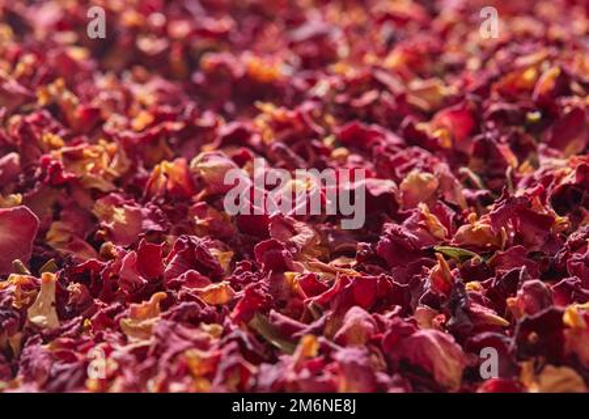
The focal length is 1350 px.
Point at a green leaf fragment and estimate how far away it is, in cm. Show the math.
Pixel: (456, 253)
Opposite edges: (433, 248), (478, 257)
Apparent size = sqrt((478 - 433)^2 + (257 - 248)^2) = 46 px
Physical size: about 1.4 cm
Depth = focal length * physical size / apparent size = 1350 * 1.4 / 46 = 41.1 cm
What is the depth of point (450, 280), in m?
0.395
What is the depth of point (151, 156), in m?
0.480
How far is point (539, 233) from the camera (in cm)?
41.7
